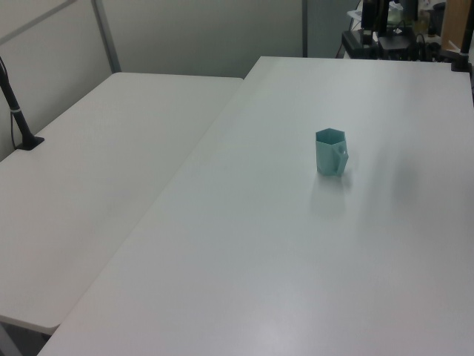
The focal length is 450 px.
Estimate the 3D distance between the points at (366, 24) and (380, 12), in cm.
11.3
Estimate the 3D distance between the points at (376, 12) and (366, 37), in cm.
5.5
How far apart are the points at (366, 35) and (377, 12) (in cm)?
5.2
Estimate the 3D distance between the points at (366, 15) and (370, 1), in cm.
2.9
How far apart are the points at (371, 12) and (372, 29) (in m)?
0.05
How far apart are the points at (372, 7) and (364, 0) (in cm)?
2.4
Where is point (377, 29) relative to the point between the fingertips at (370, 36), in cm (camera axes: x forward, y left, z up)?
2.6, -2.4, 2.6
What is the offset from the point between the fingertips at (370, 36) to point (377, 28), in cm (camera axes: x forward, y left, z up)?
2.5, -2.4, 2.8
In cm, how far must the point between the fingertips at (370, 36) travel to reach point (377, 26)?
4.5
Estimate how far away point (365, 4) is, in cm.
97.7
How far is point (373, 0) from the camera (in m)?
0.97
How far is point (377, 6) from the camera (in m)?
1.01
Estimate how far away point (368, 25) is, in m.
0.99
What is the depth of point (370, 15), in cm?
98.4
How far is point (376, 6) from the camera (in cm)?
101.3
